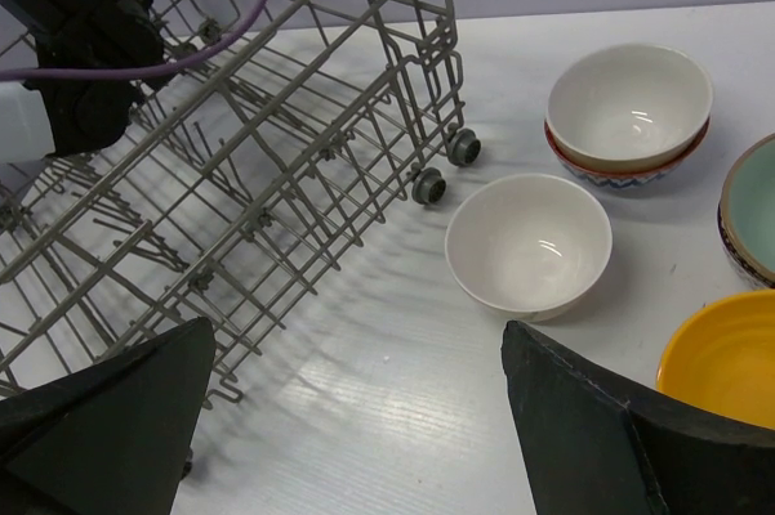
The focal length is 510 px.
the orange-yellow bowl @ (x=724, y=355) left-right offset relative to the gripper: Right 21 cm.
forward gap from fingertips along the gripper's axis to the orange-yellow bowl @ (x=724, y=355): 7 cm.
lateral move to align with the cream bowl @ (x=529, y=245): Right 13 cm.
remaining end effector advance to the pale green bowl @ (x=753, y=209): 16 cm.
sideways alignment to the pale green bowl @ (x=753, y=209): Right 25 cm.
